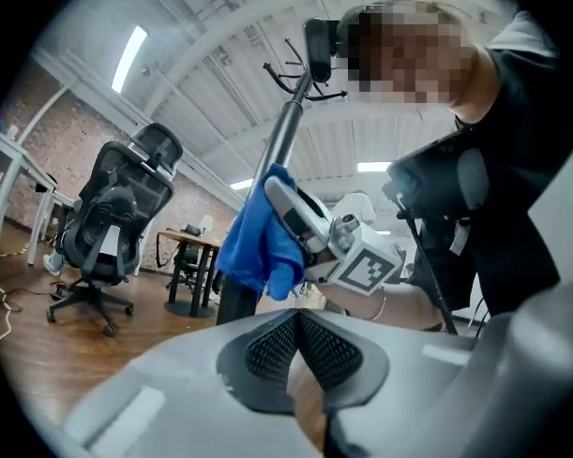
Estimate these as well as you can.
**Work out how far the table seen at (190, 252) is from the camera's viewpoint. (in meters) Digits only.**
2.36

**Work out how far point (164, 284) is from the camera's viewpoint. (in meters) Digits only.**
1.81

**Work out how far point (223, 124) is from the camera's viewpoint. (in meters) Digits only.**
2.24

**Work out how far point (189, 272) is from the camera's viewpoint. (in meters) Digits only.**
2.05

